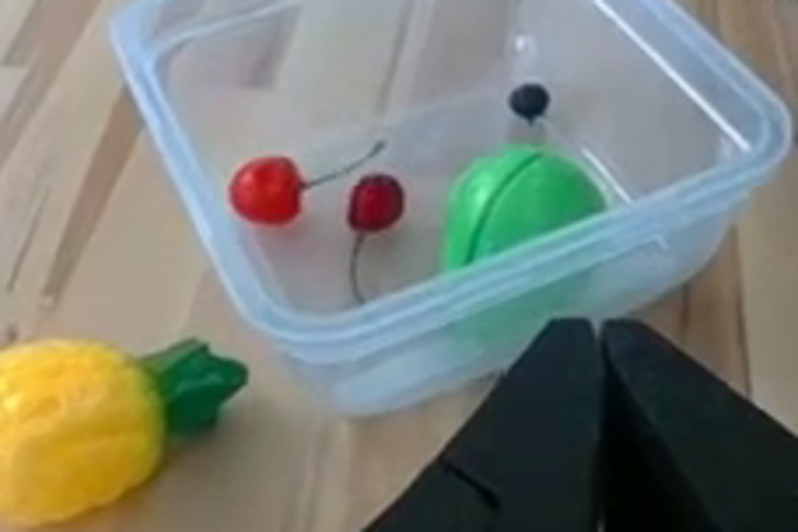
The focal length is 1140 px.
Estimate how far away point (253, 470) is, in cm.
32.2
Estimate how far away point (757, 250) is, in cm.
38.5
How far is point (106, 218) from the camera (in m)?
0.395
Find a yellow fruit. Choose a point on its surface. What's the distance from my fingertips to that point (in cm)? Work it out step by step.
Where the fingertips would meet: at (617, 381), depth ≈ 11.0 cm
Yellow fruit: at (64, 414), depth ≈ 29.0 cm
Ahead = object depth − fingertip depth = 29.0 − 11.0 = 18.0 cm
Right of the fingertips ≈ -12.5 cm
Down from the fingertips ≈ 4.0 cm
Distance = √(ahead² + right² + down²) = √(18.0² + (-12.5)² + 4.0²) = 22.3 cm
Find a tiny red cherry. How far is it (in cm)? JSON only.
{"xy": [267, 183], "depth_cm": 38.2}
